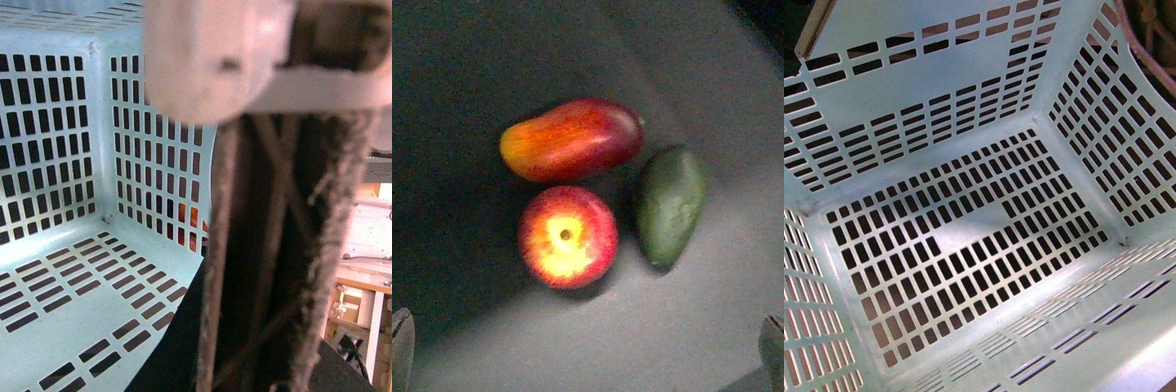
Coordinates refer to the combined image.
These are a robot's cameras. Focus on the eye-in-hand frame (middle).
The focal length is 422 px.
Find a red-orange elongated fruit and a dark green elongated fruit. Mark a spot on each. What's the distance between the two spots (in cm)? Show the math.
Red-orange elongated fruit: at (573, 140), depth ≈ 33.0 cm
Dark green elongated fruit: at (668, 206), depth ≈ 31.5 cm
Difference across the image ≈ 8.8 cm
Depth difference = 33.0 − 31.5 = 1.5 cm
Total distance = √(difference across the image² + depth difference²) = √(8.8² + 1.5²) = 8.9 cm
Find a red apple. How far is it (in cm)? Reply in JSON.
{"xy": [567, 238], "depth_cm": 29.9}
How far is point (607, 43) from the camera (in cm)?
42.4
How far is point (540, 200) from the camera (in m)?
0.311
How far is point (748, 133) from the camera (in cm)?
38.4
